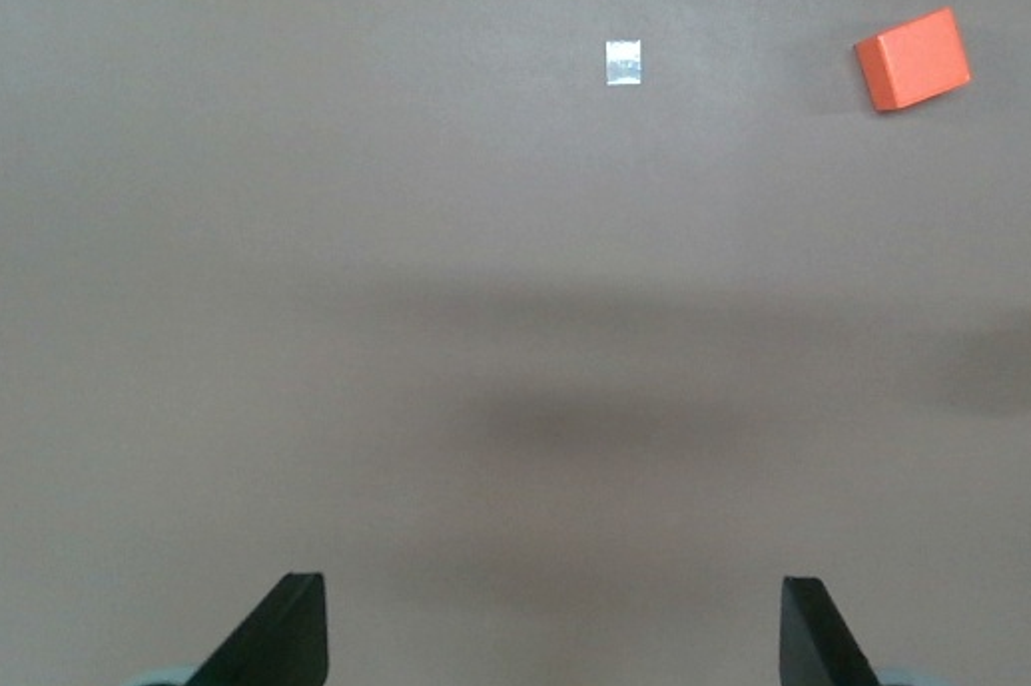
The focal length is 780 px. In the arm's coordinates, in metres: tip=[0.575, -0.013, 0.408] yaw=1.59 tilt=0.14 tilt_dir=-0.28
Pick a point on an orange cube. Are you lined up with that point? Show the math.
Orange cube: pixel (914, 62)
Where the gripper would land: (612, 262)
Error right in the image ≈ 0.197 m
Error up in the image ≈ 0.133 m
Image right, in the arm's axes = (cos(yaw), sin(yaw)) = (cos(1.59), sin(1.59)) = (-0.019, 1.000)
Image up, in the arm's axes = (-sin(yaw), cos(yaw)) = (-1.000, -0.019)
Move = error right * image right + error up * image up = 0.197 * (-0.019, 1.000) + 0.133 * (-1.000, -0.019) = (-0.137, 0.194) m
Goal = tip + move = (0.575, -0.013) + (-0.137, 0.194) = (0.438, 0.181) m
Length of the move = sqrt((-0.137)^2 + 0.194^2) = 0.237 m
Lined up (within 0.02 m)? 0.237 >= 0.02, so no
